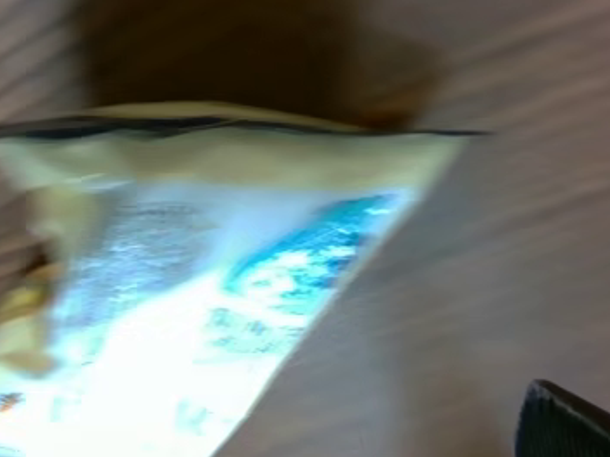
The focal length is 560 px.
Prompt: Along the tool's pointing axis, how far past the tip is the pale snack packet seen at (219, 208)? Roughly is fine.
Response: 64 millimetres

Prompt: how do i move the hand so it points straight at the pale snack packet seen at (219, 208), left/right and up/down
Roughly is fine.
Response: Left: 7 millimetres, up: 8 millimetres

